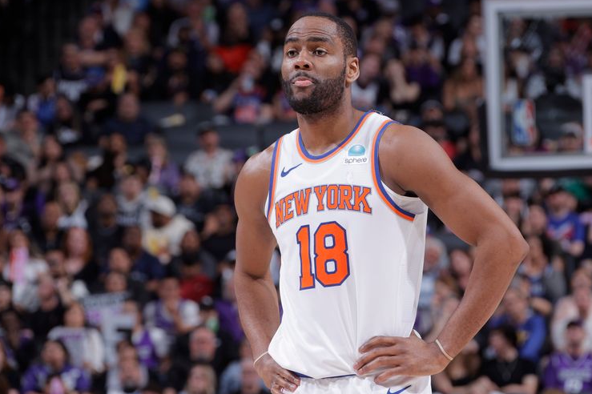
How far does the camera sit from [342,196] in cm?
709

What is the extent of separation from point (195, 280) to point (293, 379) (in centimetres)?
1337

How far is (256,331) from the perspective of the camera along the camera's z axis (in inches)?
316

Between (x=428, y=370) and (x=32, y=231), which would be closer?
(x=428, y=370)

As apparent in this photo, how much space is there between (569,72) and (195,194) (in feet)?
19.9

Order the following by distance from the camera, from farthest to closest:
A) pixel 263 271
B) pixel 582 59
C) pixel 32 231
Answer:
pixel 32 231 → pixel 582 59 → pixel 263 271

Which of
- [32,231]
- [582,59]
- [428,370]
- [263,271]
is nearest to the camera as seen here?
[428,370]

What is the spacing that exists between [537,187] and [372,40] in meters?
3.94

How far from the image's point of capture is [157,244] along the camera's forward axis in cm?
2176

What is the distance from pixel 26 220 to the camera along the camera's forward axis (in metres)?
22.5

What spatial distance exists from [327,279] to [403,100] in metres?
17.7

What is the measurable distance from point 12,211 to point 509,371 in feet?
21.9

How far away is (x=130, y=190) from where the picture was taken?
22.4m

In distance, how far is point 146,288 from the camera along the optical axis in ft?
66.9

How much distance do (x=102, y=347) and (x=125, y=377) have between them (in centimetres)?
92

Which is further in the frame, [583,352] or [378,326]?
[583,352]

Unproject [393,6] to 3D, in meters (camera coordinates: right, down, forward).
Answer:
(1.35, -2.65, 27.66)

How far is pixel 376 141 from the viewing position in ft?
23.6

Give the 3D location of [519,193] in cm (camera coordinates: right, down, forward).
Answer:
(244, -4, 2179)

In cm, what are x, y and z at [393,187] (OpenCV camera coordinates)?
(34, -3, 704)

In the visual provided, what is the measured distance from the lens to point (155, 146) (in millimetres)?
23425

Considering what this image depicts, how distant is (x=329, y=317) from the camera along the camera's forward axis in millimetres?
7063

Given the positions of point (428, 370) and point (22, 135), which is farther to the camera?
point (22, 135)
